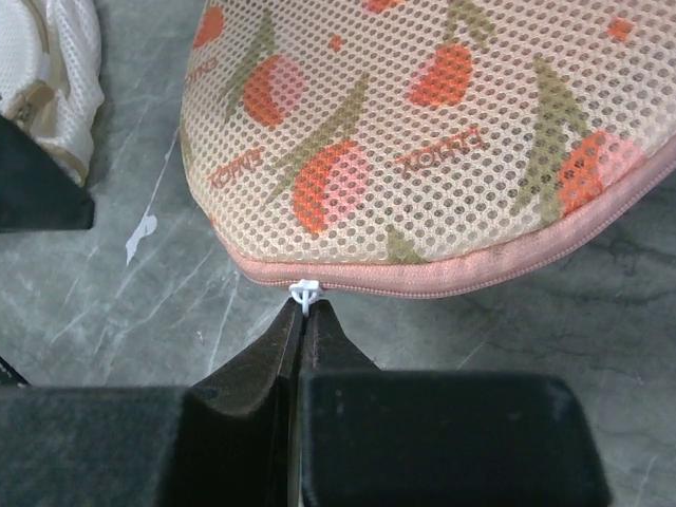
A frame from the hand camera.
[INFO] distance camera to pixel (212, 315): 23.7 centimeters.
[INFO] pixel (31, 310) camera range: 30.0 centimeters.
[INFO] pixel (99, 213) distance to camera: 28.3 centimeters.
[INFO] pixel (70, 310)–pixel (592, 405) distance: 28.6 centimeters.
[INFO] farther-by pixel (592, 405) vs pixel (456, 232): 5.1 centimeters.
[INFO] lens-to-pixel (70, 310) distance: 28.4 centimeters.
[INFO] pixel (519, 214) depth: 10.8 centimeters.
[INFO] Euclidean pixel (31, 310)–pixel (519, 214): 31.7 centimeters.
